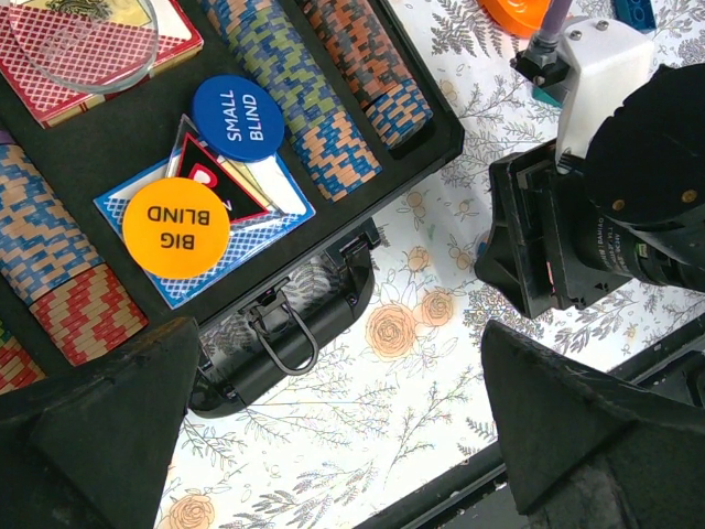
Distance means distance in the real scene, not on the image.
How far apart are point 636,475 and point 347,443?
274 millimetres

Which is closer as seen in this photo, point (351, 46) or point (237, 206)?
point (237, 206)

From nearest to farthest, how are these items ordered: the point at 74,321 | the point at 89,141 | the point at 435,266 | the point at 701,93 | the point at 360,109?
the point at 701,93
the point at 74,321
the point at 89,141
the point at 360,109
the point at 435,266

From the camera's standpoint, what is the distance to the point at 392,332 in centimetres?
34.1

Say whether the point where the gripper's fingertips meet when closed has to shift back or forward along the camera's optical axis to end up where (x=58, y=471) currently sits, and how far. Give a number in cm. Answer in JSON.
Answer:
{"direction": "back", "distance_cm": 7.3}

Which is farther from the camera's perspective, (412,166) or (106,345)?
(412,166)

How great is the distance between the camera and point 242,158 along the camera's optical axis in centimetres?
23.6

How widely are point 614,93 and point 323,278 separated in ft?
0.651

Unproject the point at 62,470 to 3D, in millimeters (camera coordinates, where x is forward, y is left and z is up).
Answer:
(77, 48, -34)

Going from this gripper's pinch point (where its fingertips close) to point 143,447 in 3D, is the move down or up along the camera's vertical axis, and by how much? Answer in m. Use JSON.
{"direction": "down", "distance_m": 0.022}

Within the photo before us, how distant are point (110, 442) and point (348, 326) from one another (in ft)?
0.740

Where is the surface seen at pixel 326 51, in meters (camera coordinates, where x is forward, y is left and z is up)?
(0.278, 0.015, 0.125)

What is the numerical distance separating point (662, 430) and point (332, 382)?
270 millimetres

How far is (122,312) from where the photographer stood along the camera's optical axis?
22.2cm

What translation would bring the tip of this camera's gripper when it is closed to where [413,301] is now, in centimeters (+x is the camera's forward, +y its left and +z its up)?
(19.9, -5.0, -0.7)

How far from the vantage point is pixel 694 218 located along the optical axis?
5.82 inches

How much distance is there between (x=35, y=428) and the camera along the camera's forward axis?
7.0 centimetres

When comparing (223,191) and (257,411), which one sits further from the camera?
(257,411)

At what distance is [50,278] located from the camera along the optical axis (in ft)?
0.681

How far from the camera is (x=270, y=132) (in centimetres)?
24.8

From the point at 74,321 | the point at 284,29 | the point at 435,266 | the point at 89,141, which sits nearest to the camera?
the point at 74,321

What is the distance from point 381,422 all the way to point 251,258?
0.523 ft

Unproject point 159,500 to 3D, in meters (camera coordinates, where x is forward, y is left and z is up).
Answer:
(0.117, 0.049, -0.060)

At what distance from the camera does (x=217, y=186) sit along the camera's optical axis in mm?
236

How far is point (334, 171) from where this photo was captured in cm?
26.2

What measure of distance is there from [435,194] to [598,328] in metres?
0.191

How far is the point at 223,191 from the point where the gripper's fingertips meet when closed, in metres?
0.121
